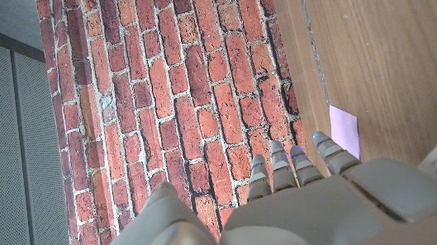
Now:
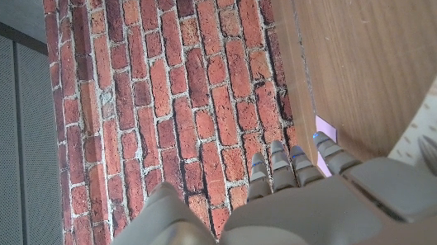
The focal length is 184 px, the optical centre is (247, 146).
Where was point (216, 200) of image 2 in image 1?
[223, 200]
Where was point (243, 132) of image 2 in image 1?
[248, 129]
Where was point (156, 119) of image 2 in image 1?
[158, 120]
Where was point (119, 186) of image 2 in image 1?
[124, 191]
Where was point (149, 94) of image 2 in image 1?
[150, 95]
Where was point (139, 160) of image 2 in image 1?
[142, 163]
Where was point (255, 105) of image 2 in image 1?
[259, 100]
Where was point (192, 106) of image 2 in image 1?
[195, 104]
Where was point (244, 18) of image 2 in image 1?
[244, 11]
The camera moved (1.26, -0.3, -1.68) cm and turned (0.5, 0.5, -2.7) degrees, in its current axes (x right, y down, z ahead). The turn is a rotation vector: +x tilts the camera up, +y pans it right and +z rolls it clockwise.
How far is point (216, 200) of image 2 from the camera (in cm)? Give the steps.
Match in image 1: (223, 200)
Lens distortion: small
Corrected for the turn = (223, 200) rotated by (-0.5, -0.5, 2.7) degrees = (219, 201)
Disparity in x = 219 - 216 = 3 px, too small to triangulate
Estimated depth ≈ 56.3 cm
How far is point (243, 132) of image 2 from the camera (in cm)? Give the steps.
Match in image 1: (248, 129)
Lens distortion: small
Corrected for the turn = (248, 129) rotated by (-0.5, -0.5, 2.7) degrees = (247, 131)
Disparity in x = 247 - 243 = 4 px, too small to triangulate
Estimated depth ≈ 56.8 cm
